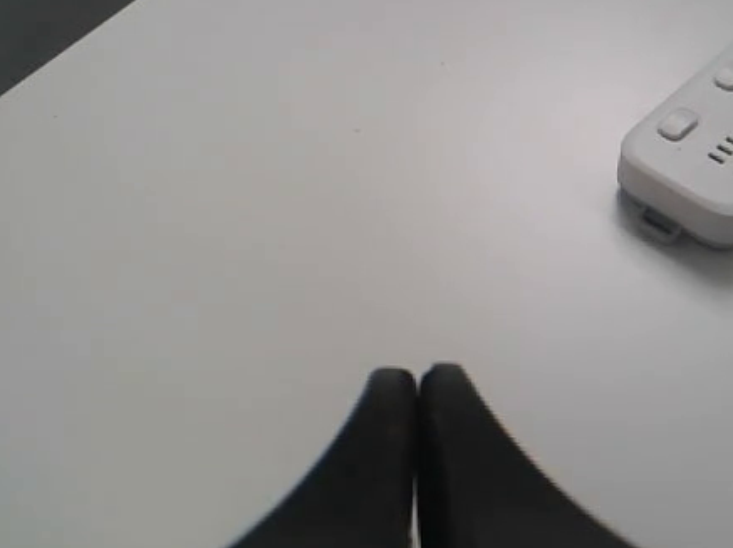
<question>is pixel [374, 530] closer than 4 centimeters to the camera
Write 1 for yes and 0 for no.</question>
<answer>0</answer>
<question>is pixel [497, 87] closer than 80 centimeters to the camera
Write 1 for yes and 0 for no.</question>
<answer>1</answer>
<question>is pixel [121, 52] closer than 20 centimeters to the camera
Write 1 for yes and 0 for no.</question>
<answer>0</answer>
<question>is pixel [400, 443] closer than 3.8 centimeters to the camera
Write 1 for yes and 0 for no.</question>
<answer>0</answer>
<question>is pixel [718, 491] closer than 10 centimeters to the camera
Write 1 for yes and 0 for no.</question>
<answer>0</answer>
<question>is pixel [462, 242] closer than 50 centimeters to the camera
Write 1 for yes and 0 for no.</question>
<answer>1</answer>
